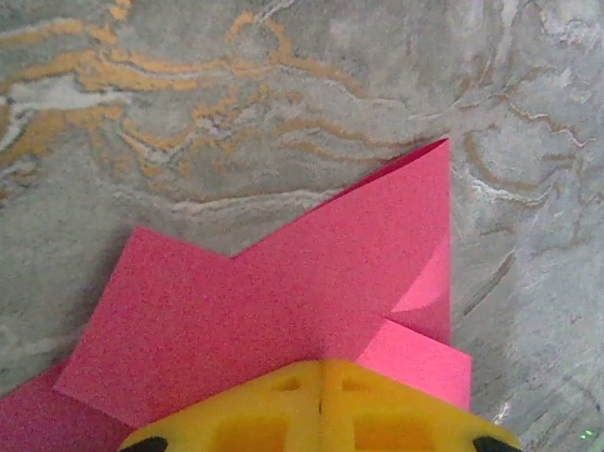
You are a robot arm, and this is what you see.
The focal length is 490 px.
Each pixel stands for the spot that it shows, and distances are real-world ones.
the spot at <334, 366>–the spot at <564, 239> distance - 0.109 metres
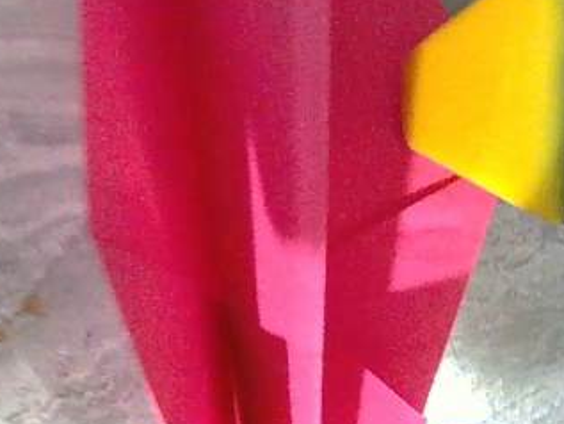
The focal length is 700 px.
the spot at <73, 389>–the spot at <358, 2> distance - 0.093 metres
